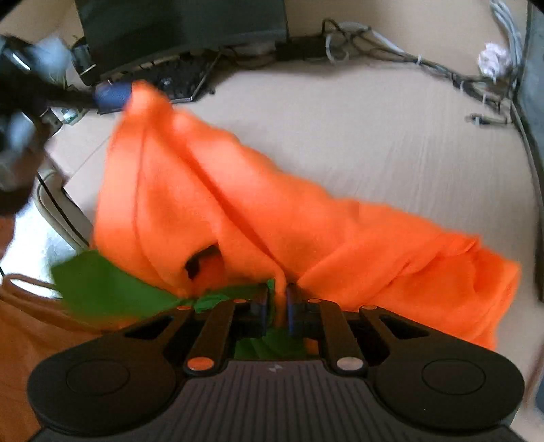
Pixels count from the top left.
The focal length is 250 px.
Quick one: the spot at pixel 92,111 or the spot at pixel 454,250, which is farther out from the camera?
(A) the spot at pixel 92,111
(B) the spot at pixel 454,250
(A) the spot at pixel 92,111
Compute the depth difference, the spot at pixel 291,99 minus the spot at pixel 345,169.
(A) 9.8 cm
(B) 14.0 cm
(C) 6.9 cm
(A) 9.8 cm
Say the depth of the spot at pixel 448,75.
(A) 61.2 cm
(B) 32.8 cm
(B) 32.8 cm
Checking: how far is the spot at pixel 214,343 from my camera right now?
(A) 6.7 cm
(B) 9.9 cm
(C) 4.5 cm
(A) 6.7 cm
How far away does the spot at pixel 359,182 sit from the point where this was shot?
(A) 95.4 cm
(B) 59.2 cm
(C) 36.7 cm
(D) 22.8 cm
(D) 22.8 cm
Length of the straight line joining the spot at pixel 448,75 and the spot at pixel 345,169?
(A) 17.8 cm
(B) 9.2 cm
(C) 34.6 cm
(D) 4.7 cm
(C) 34.6 cm
